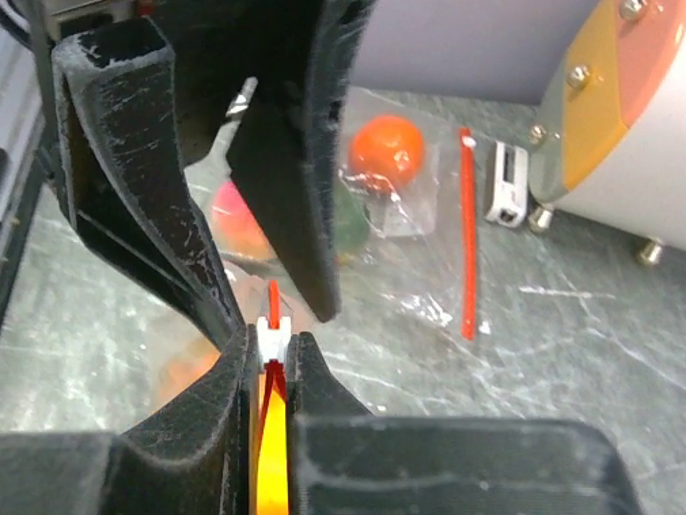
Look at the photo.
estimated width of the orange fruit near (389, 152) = 74 millimeters
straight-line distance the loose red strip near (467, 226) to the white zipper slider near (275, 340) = 431 millimeters
